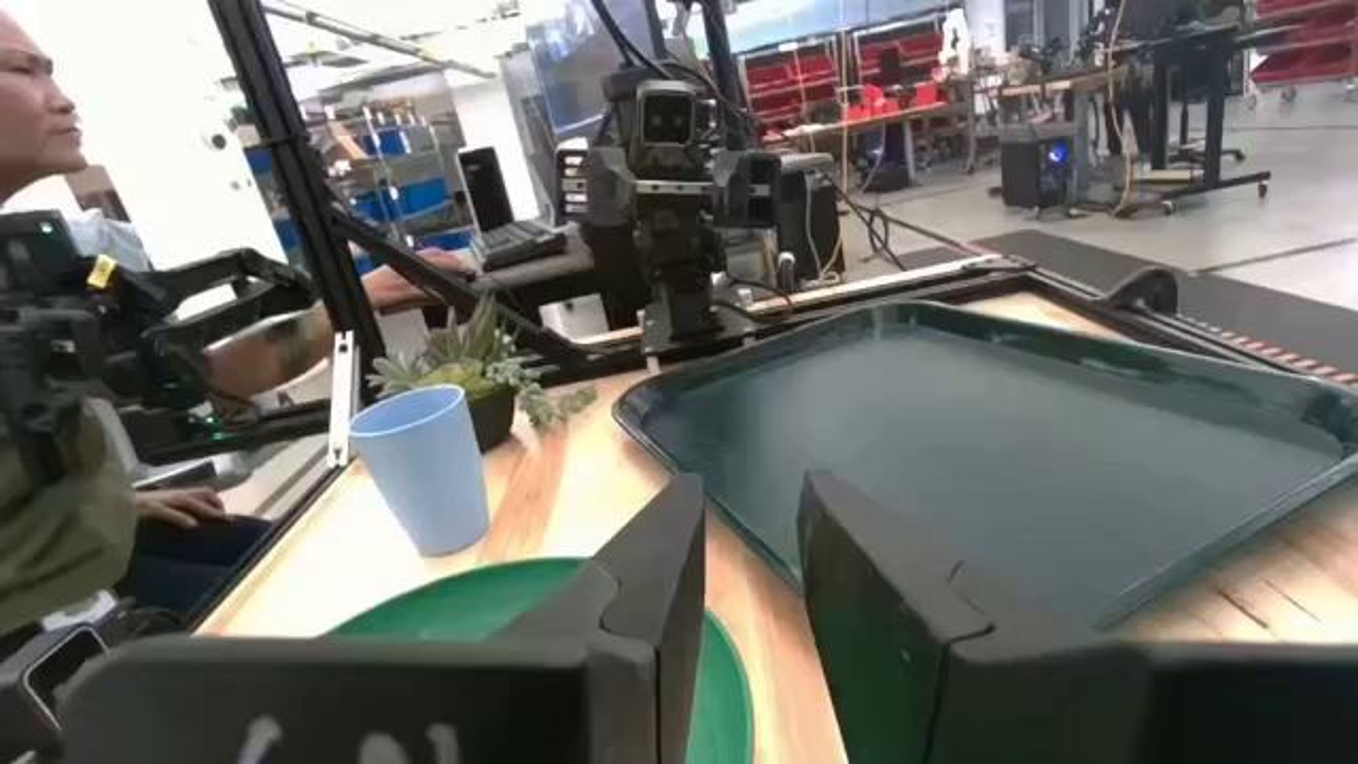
At its longest, the cup measures roughly 0.121 m.
The cup is roughly 0.069 m across.
